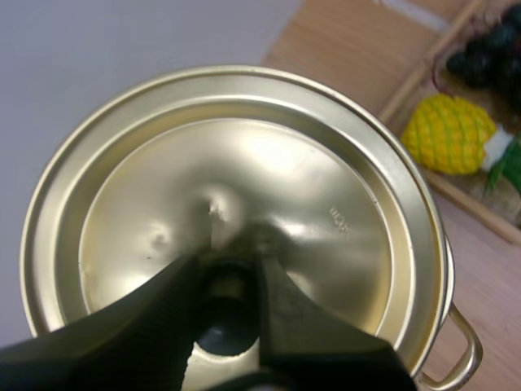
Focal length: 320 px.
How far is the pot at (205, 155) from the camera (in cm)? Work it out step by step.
Actual size ≈ 17.1 cm
Opposite edges: (37, 186), (447, 242)
Apparent size = √((447 - 37)² + (242 - 186)²) = 414 px
Distance from the camera = focal length · actual size / apparent size = 320 · 17.1 / 414 = 13.2 cm
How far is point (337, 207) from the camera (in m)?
0.138
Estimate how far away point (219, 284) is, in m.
0.118
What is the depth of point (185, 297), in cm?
10.6
